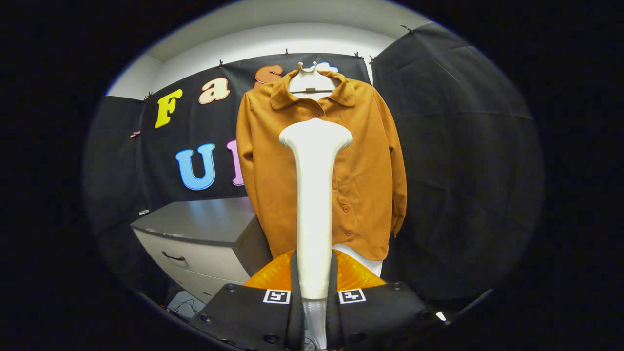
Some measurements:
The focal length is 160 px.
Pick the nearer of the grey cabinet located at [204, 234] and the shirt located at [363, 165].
grey cabinet
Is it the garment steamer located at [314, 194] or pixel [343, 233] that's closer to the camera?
garment steamer located at [314, 194]
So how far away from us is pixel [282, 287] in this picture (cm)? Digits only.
7.4
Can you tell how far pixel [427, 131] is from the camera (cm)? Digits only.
60.6
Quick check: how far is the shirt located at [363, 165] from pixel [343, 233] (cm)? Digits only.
21.2
